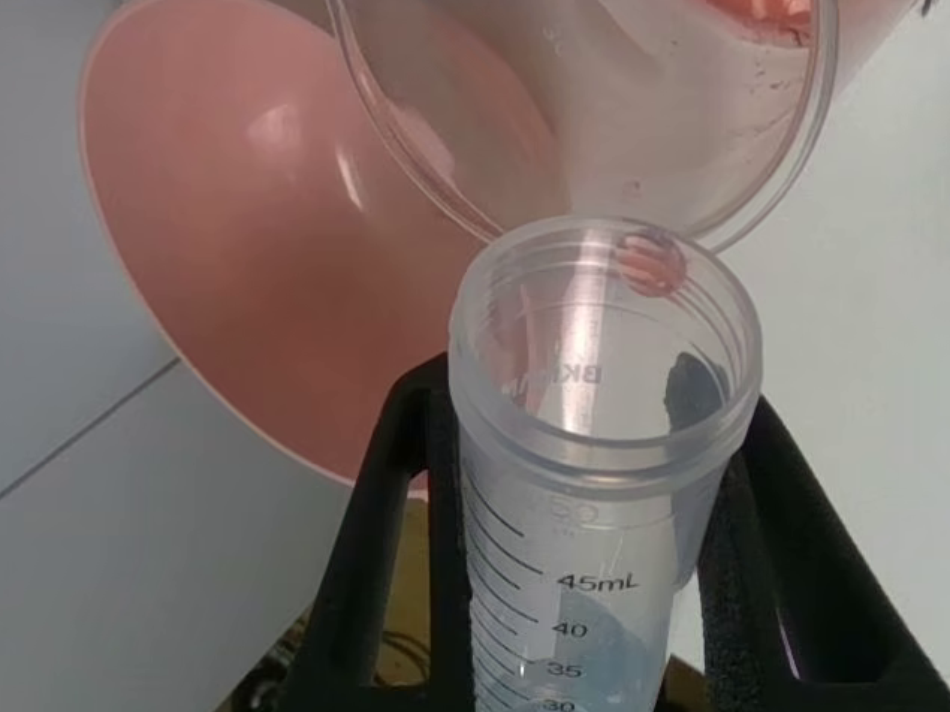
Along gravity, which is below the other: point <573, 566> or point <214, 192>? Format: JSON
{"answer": "point <214, 192>"}
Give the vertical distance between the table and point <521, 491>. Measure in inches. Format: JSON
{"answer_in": 6.7}
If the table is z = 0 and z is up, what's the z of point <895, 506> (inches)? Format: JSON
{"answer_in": 0.0}
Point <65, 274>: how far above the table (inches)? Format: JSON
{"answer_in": 2.1}
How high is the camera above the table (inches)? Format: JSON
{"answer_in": 9.0}
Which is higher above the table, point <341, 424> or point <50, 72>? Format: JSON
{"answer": "point <341, 424>"}
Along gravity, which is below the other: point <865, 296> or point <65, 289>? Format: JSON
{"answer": "point <865, 296>"}
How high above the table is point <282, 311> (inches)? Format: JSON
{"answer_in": 2.0}
